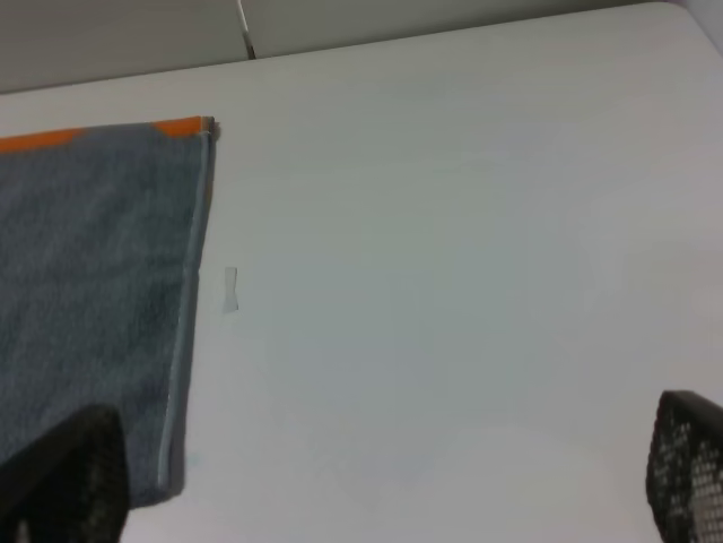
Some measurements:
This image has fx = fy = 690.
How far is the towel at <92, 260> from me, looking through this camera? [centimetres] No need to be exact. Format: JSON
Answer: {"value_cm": 50}
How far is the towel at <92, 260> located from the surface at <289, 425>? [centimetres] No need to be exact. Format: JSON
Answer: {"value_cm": 21}
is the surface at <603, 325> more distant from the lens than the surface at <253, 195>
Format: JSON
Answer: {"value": false}
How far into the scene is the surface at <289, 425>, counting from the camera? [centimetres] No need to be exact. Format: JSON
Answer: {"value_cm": 41}
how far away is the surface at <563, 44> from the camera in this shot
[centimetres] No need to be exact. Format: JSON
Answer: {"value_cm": 63}
